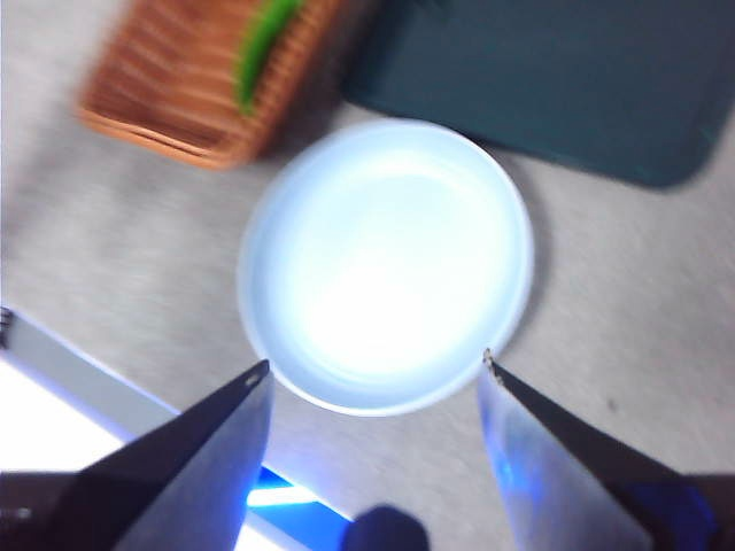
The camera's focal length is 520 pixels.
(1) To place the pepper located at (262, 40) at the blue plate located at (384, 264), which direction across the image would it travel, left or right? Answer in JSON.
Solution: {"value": "right"}
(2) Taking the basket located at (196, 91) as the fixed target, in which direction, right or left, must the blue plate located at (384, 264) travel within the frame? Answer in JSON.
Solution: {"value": "left"}
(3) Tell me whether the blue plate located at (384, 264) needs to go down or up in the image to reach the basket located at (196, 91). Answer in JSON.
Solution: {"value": "up"}
